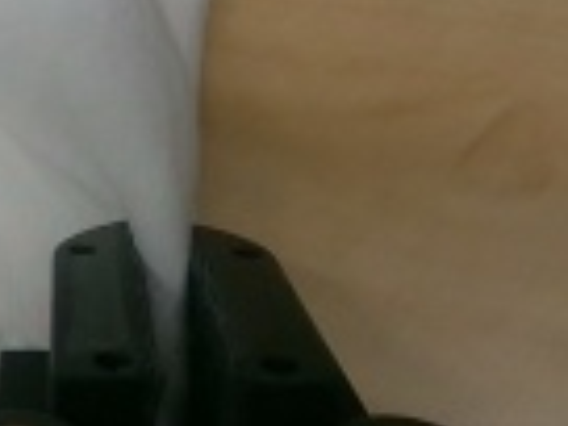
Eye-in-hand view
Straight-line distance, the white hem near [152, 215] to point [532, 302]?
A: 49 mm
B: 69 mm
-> A
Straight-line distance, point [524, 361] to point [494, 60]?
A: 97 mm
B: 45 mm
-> B
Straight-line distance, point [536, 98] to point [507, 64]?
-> 6 mm
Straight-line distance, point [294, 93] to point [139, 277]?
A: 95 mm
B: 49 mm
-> B
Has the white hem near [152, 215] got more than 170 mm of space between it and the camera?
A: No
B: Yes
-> A
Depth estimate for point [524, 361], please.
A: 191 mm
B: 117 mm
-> B
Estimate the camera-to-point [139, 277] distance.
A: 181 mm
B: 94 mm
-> B
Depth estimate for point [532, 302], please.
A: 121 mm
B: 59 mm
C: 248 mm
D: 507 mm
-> A
